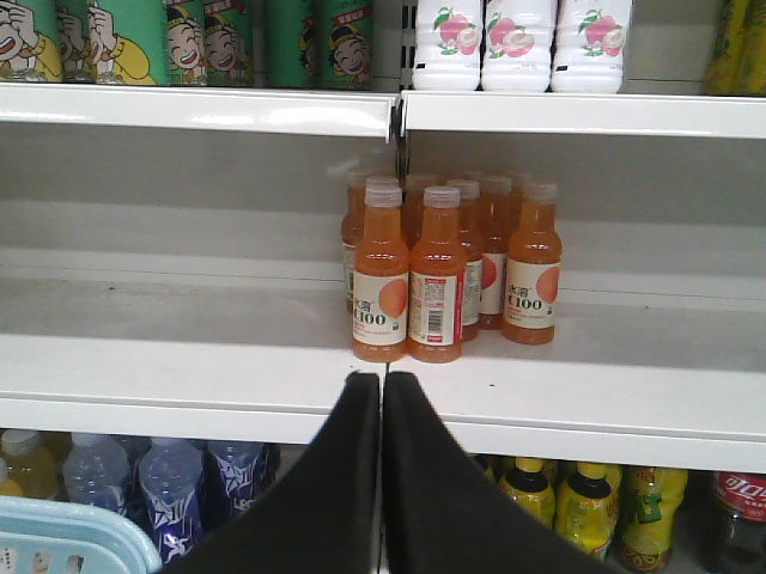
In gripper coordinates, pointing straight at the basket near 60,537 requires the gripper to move down.
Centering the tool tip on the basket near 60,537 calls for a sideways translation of 16 centimetres left.
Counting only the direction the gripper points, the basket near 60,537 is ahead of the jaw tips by 14 centimetres.
